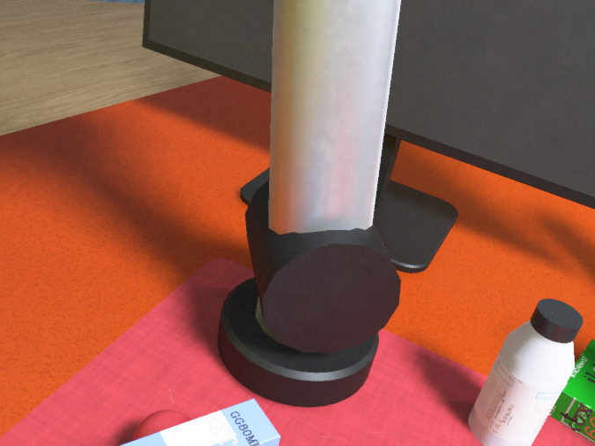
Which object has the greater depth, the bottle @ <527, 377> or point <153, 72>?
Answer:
Point <153, 72>.
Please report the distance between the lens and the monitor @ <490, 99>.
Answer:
About 62.2 centimeters.
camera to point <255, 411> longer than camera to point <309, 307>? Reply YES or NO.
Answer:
NO.
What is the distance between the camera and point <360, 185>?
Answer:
About 41.1 centimeters.
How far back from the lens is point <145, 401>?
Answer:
About 45.3 centimeters.
